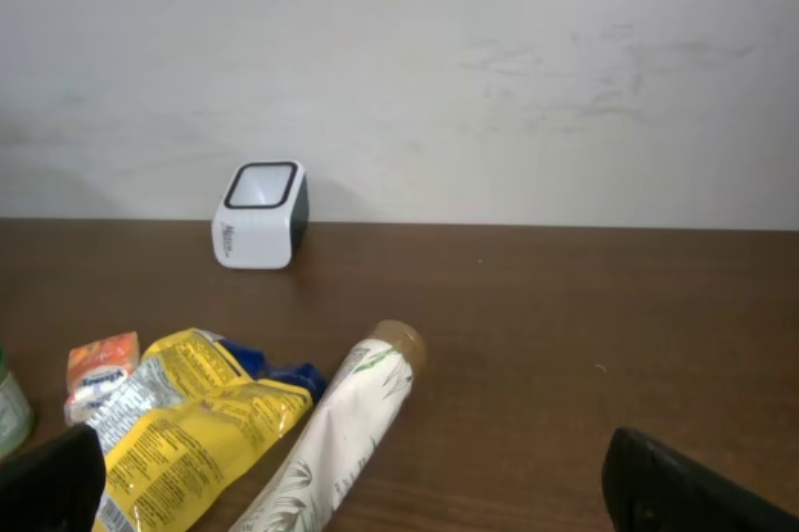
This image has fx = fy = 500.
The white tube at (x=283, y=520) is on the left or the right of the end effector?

Left.

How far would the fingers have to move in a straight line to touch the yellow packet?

Approx. 0.245 metres.

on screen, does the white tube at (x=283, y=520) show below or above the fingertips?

Below.

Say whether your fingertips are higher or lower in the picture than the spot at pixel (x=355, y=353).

Lower.

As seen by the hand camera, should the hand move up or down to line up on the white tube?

Down.

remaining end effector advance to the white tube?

Approx. 0.082 metres.

